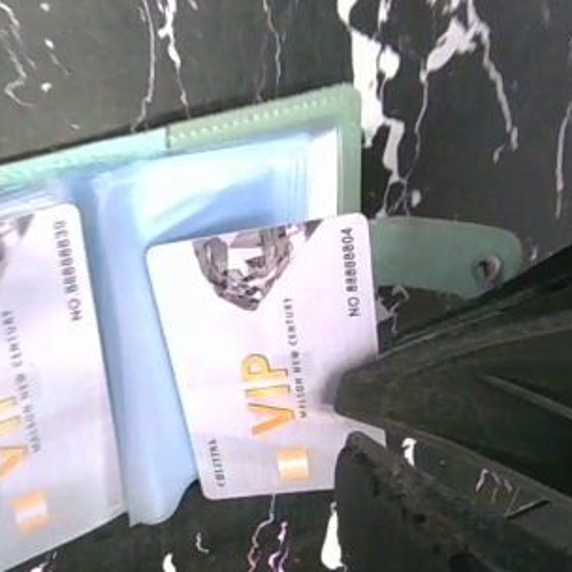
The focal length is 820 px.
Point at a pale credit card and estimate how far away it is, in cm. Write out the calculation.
Location: (262, 290)
Endpoints: (175, 377), (378, 345)
Apparent size = √((378 − 175)² + (377 − 345)²) = 206 px
True size ≈ 5.3 cm
Depth = focal length × true size / apparent size = 820 × 5.3 / 206 = 21.1 cm
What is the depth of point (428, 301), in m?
0.27
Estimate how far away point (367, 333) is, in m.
0.21
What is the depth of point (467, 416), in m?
0.20
